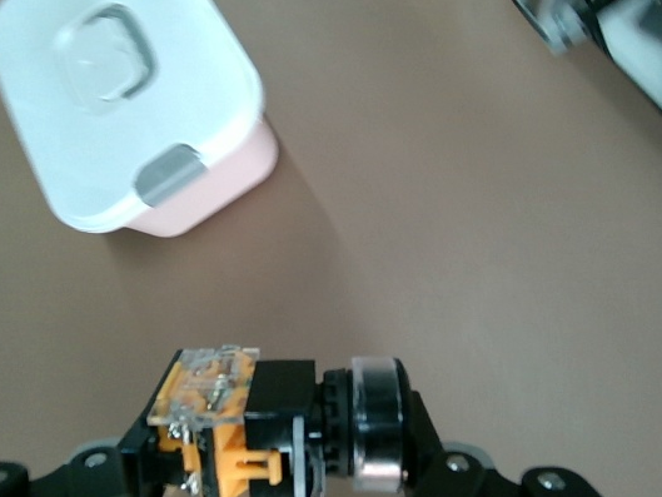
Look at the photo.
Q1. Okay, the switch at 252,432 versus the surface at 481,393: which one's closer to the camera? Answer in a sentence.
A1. Pretty sure it's the switch at 252,432.

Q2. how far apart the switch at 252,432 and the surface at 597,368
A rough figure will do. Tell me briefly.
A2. About 18 in.

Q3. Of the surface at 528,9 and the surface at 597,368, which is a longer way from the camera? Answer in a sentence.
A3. The surface at 528,9 is the more distant one.

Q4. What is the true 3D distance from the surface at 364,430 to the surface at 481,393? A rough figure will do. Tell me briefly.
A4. approx 16 in

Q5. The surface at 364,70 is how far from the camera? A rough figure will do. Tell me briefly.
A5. 23 in.

